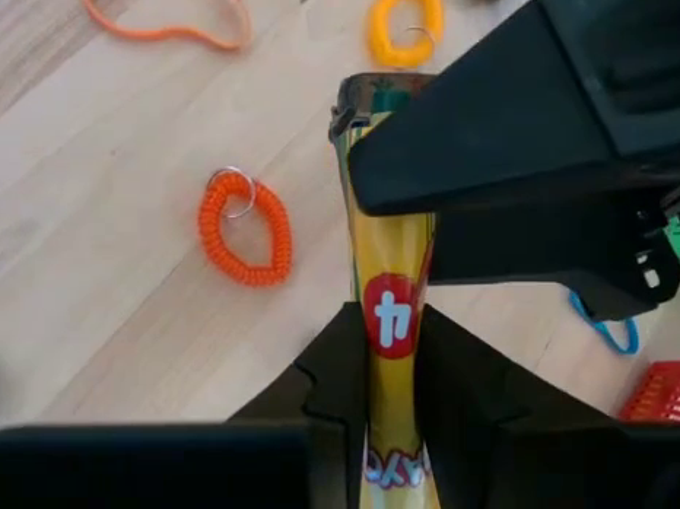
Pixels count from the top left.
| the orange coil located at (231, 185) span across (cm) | 4 |
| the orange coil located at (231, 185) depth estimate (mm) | 224 |
